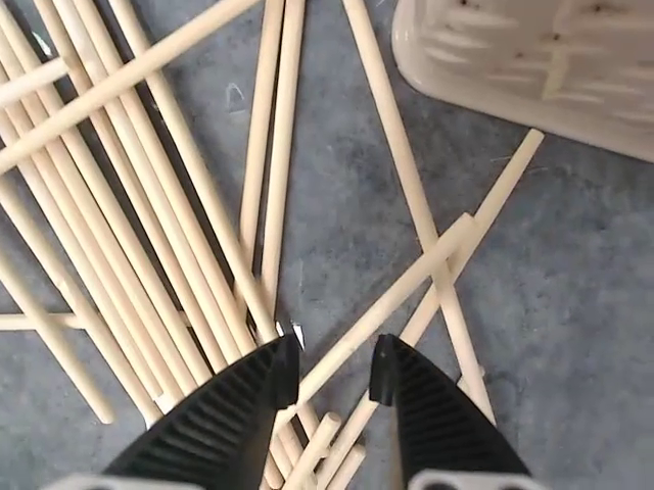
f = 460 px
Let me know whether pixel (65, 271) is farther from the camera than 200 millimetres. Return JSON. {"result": false}
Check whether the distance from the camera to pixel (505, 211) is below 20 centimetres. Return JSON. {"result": true}
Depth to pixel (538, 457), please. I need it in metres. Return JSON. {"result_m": 0.171}
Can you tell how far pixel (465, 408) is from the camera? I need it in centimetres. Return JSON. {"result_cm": 9.3}
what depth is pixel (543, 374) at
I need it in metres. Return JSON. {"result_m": 0.162}
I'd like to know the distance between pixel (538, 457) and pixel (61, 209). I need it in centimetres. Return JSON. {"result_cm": 18.9}
